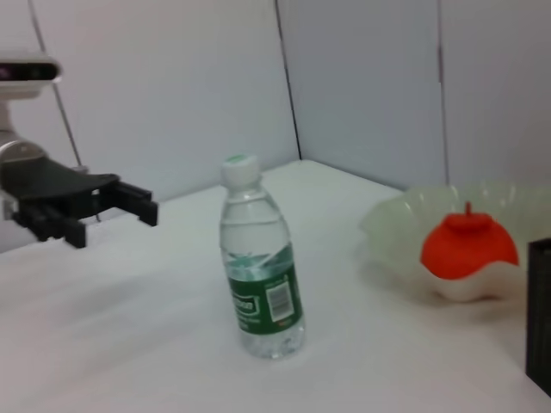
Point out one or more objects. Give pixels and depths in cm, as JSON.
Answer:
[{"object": "bottle", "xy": [259, 268], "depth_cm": 42.1}]

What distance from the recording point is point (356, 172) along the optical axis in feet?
2.950

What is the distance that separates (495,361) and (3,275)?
650 millimetres

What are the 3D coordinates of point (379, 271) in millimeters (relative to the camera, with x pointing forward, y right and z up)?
(573, 108, -70)

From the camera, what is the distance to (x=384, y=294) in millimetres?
528

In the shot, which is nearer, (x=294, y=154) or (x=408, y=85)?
(x=408, y=85)

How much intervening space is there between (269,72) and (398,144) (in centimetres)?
32.5

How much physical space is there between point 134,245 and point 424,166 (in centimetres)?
43.2

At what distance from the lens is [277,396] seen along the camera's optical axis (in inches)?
16.44

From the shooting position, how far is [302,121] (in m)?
1.010

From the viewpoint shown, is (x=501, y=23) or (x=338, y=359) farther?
(x=501, y=23)

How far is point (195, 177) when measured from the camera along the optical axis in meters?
0.958

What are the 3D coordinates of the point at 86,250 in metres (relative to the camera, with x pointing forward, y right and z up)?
(0.777, -0.288, -0.064)

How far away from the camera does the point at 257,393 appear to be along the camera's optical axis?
16.69 inches

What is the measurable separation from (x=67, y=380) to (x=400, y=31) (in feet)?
1.858

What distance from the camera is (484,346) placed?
16.92 inches

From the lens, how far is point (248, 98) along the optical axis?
97.1 centimetres

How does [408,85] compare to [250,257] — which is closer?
[250,257]
